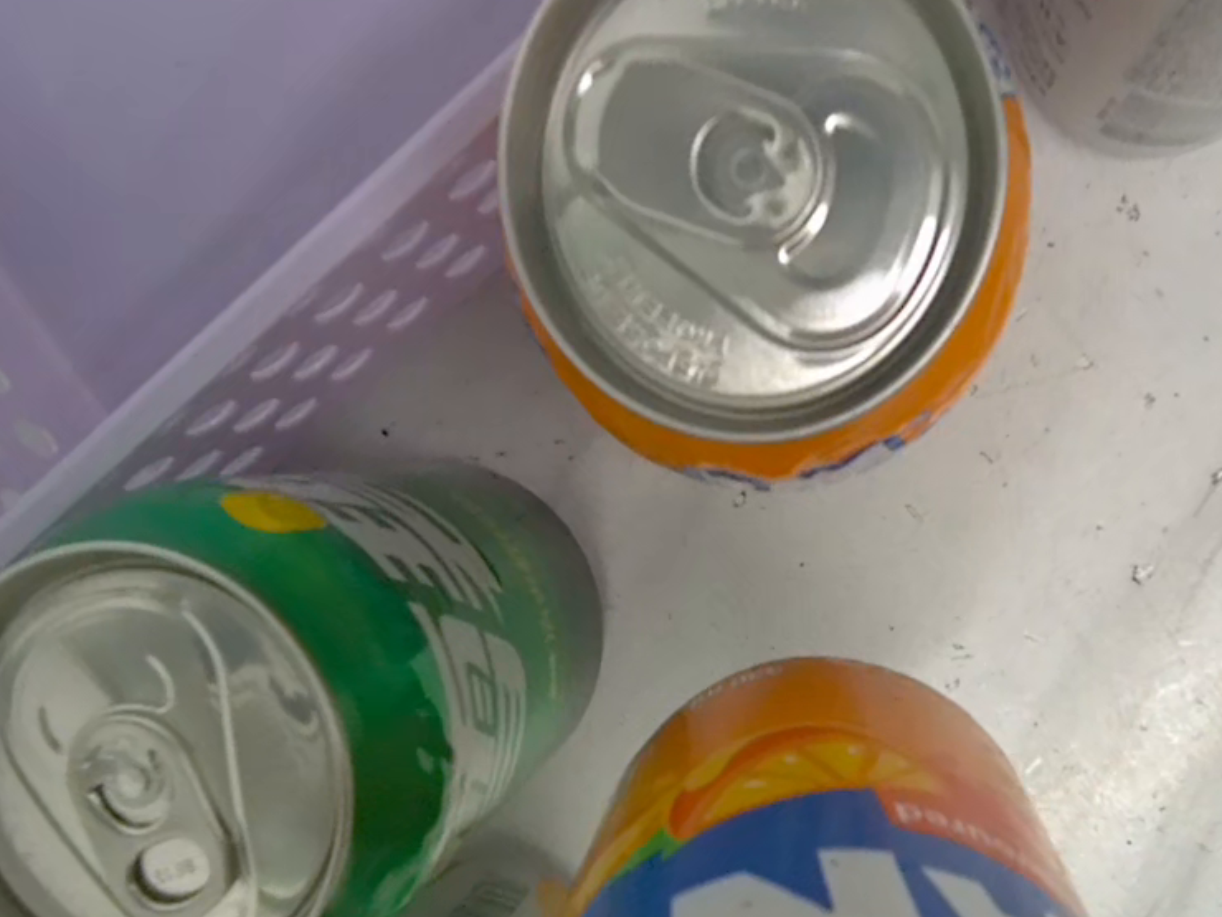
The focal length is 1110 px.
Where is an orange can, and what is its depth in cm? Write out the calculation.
Position in the image: (757, 126)
Edge pixels: (506, 228), (1022, 132)
Size in the image = √((1022 − 506)² + (228 − 132)²) = 525 px
Physical size ≈ 5.4 cm
Depth = focal length × physical size ÷ size in the image = 1110 × 5.4 ÷ 525 = 11.4 cm
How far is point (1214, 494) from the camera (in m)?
0.23
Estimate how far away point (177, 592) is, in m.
0.13
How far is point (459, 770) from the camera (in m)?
0.15
